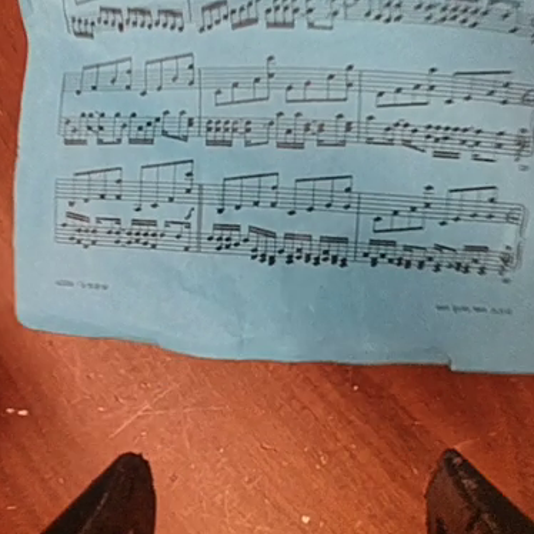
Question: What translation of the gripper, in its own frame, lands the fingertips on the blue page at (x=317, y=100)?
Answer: Go 1.1cm to the right, 5.8cm up and 10.8cm forward.

